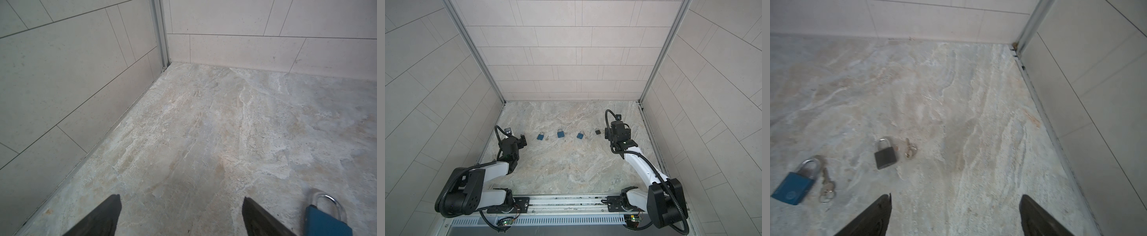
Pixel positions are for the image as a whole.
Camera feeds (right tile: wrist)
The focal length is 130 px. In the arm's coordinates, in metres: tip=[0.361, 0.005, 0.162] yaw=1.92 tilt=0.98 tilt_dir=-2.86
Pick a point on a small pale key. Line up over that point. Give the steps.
Small pale key: at (909, 150)
Spot straight below the gripper: (940, 205)
Error right in the image ≈ -0.064 m
Error up in the image ≈ 0.087 m
Image right, in the arm's axes = (cos(yaw), sin(yaw)) = (cos(1.92), sin(1.92)) = (-0.342, 0.940)
Image up, in the arm's axes = (-sin(yaw), cos(yaw)) = (-0.940, -0.342)
Move = error right × image right + error up × image up = -0.064 × (-0.342, 0.940) + 0.087 × (-0.940, -0.342) = (-0.060, -0.090) m
Target = tip + move = (0.361, 0.005) + (-0.060, -0.090) = (0.301, -0.085) m
Distance to move = √((-0.060)² + (-0.090)²) = 0.108 m
Lined up already (within 0.02 m)? 0.108 ≥ 0.02, so no
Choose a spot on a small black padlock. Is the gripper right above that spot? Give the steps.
Small black padlock: at (885, 156)
Spot straight below the gripper: (940, 205)
Error right in the image ≈ -0.102 m
Error up in the image ≈ 0.071 m
Image right, in the arm's axes = (cos(yaw), sin(yaw)) = (cos(1.92), sin(1.92)) = (-0.342, 0.940)
Image up, in the arm's axes = (-sin(yaw), cos(yaw)) = (-0.940, -0.342)
Move = error right × image right + error up × image up = -0.102 × (-0.342, 0.940) + 0.071 × (-0.940, -0.342) = (-0.032, -0.120) m
Target = tip + move = (0.361, 0.005) + (-0.032, -0.120) = (0.329, -0.115) m
Distance to move = √((-0.032)² + (-0.120)²) = 0.124 m
Lined up (within 0.02 m)? 0.124 ≥ 0.02, so no
